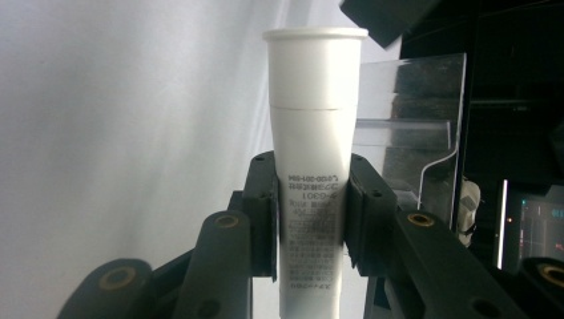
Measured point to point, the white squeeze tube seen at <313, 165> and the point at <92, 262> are 8.5 cm apart.
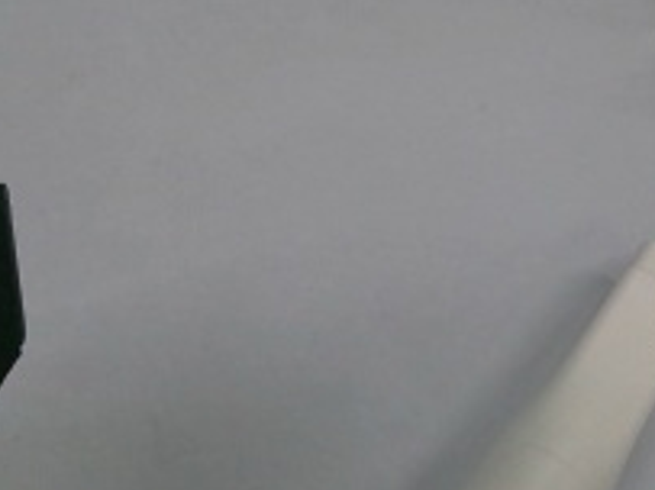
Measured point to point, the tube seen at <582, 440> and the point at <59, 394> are 11.6 cm apart.
